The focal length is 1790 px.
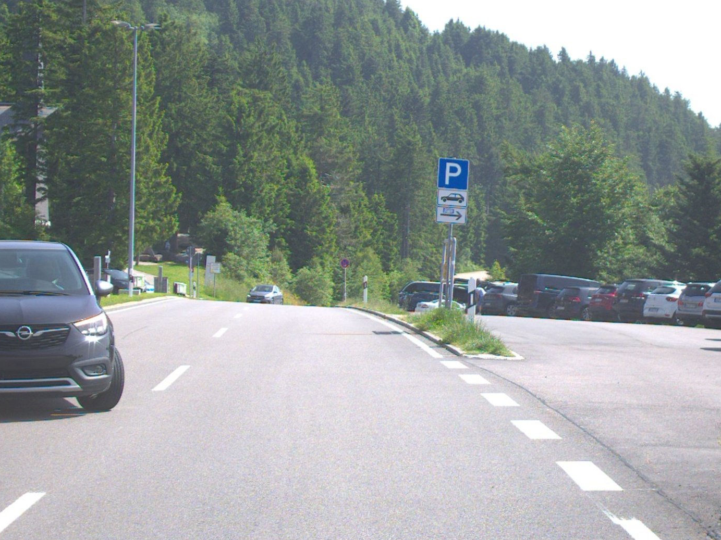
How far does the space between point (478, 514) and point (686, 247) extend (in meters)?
68.9

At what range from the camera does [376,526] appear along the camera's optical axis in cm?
989

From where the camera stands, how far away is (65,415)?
16.2 meters

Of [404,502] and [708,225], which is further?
[708,225]

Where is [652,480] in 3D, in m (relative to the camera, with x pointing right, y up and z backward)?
(1.92, -1.37, -11.67)

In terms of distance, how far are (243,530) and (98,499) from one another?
61.5 inches

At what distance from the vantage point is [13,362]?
15.6m

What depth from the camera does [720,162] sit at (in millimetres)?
77894

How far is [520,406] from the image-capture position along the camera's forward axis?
17.2 metres

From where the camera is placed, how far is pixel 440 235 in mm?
34351

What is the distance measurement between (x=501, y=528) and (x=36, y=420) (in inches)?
281

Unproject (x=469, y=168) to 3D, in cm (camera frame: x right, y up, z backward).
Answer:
(211, 195, -3449)

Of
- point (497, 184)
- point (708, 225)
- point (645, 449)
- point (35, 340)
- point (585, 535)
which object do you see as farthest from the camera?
point (708, 225)

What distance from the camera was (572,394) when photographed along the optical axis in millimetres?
18741

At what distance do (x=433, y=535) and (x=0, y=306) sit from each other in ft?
24.3

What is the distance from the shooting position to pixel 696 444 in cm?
1414

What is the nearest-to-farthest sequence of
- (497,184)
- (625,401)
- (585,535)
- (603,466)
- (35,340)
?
(585,535)
(603,466)
(35,340)
(625,401)
(497,184)

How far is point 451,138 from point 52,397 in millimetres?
19519

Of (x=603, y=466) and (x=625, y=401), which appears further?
(x=625, y=401)

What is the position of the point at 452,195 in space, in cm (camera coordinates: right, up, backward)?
(176, 142, -3410)

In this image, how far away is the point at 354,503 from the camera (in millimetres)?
10752

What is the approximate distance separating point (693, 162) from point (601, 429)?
6467 cm
